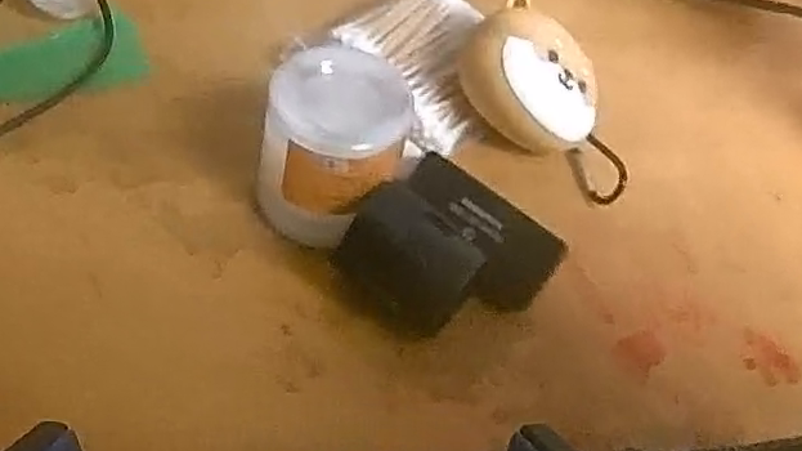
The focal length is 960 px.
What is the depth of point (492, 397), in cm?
34.9
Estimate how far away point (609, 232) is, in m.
0.404
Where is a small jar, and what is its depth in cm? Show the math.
Location: (336, 129)
Endpoints: (302, 243), (356, 51)
Apparent size = √((356 - 302)² + (243 - 51)²) = 199 px
True size ≈ 7.7 cm
Depth = focal length × true size / apparent size = 960 × 7.7 / 199 = 37.1 cm
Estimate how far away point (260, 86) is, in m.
0.434
